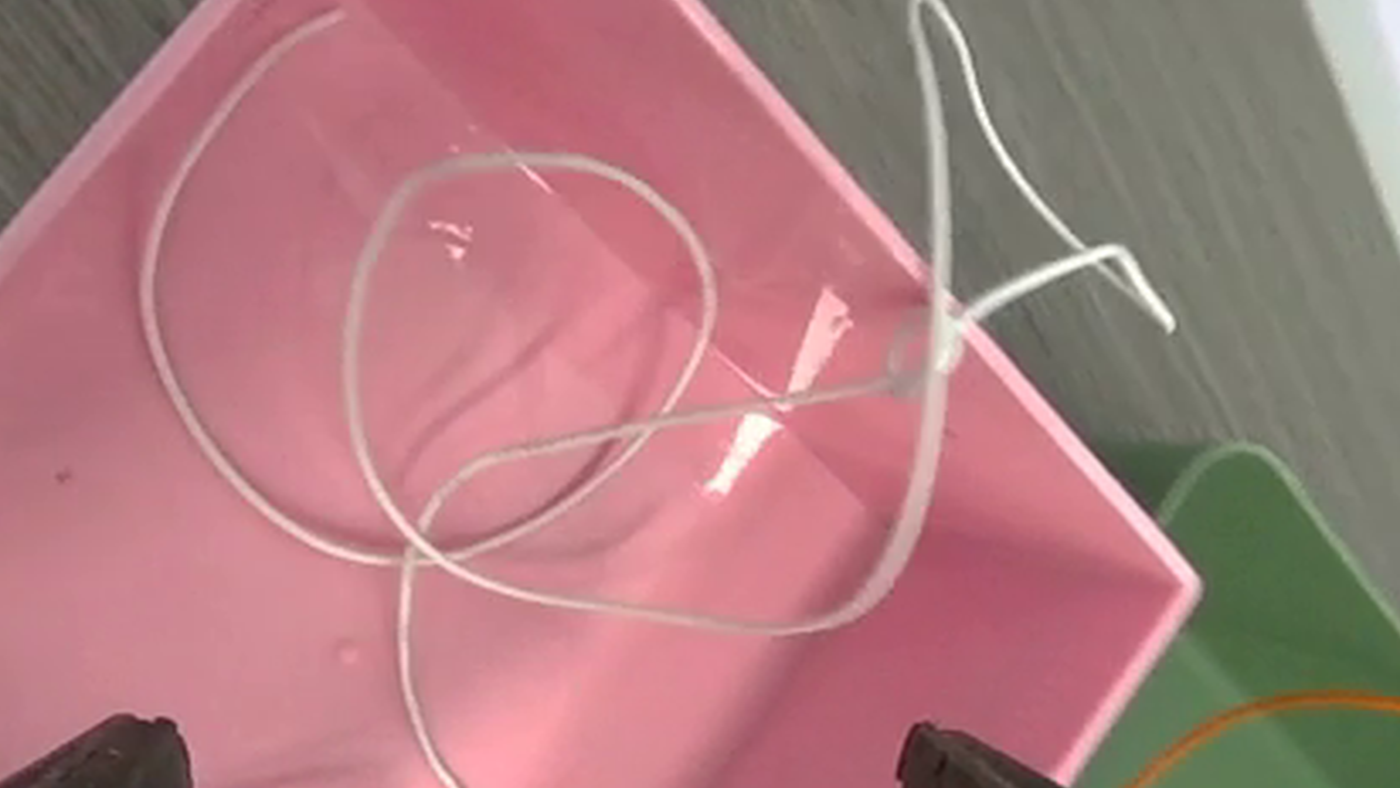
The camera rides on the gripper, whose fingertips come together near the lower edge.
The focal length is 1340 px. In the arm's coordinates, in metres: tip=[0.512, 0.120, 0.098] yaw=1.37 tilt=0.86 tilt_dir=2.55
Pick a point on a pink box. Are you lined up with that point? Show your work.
Pink box: at (5, 562)
Where the gripper would land if lowered vertically: (357, 662)
Error right in the image ≈ -0.052 m
Error up in the image ≈ 0.018 m
Image right, in the arm's axes = (cos(yaw), sin(yaw)) = (cos(1.37), sin(1.37)) = (0.199, 0.980)
Image up, in the arm's axes = (-sin(yaw), cos(yaw)) = (-0.980, 0.199)
Move = error right × image right + error up × image up = -0.052 × (0.199, 0.980) + 0.018 × (-0.980, 0.199) = (-0.028, -0.047) m
Goal = tip + move = (0.512, 0.120) + (-0.028, -0.047) = (0.484, 0.073) m
Distance to move = √((-0.028)² + (-0.047)²) = 0.055 m
Lined up (within 0.02 m)? 0.055 ≥ 0.02, so no
